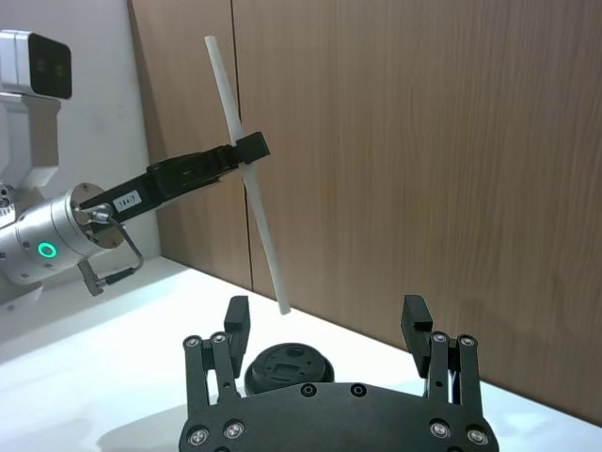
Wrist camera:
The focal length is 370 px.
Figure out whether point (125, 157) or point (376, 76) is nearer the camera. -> point (376, 76)
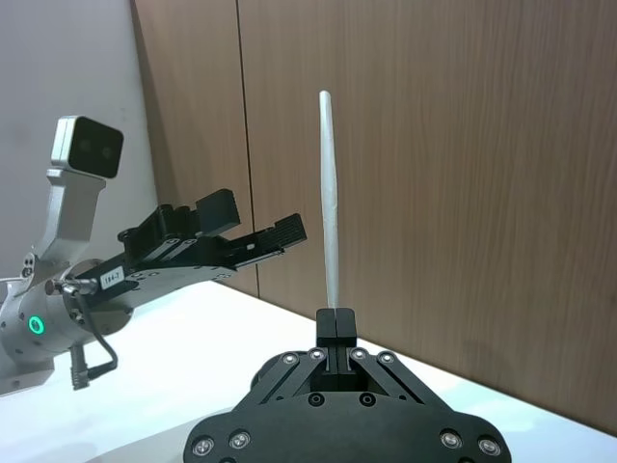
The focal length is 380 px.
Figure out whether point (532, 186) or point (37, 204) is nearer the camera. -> point (532, 186)
